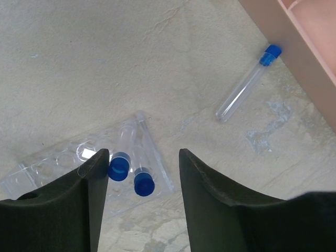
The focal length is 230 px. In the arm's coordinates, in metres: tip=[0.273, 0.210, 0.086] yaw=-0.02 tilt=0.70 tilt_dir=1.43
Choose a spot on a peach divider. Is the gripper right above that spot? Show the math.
Peach divider: pixel (308, 58)
Spot straight below the gripper: (137, 129)
Gap right in the picture ≈ 0.142 m
Gap up in the picture ≈ 0.066 m
Picture right, in the arm's axes = (cos(yaw), sin(yaw)) = (cos(-0.02), sin(-0.02)) = (1.000, -0.020)
Picture up, in the arm's axes = (-sin(yaw), cos(yaw)) = (0.020, 1.000)
Move = gap right * picture right + gap up * picture up = 0.142 * (1.000, -0.020) + 0.066 * (0.020, 1.000) = (0.143, 0.063) m
Goal = tip + move = (0.273, 0.210) + (0.143, 0.063) = (0.416, 0.273) m
Length of the move = sqrt(0.143^2 + 0.063^2) = 0.156 m
Lined up (within 0.02 m)? 0.156 >= 0.02, so no
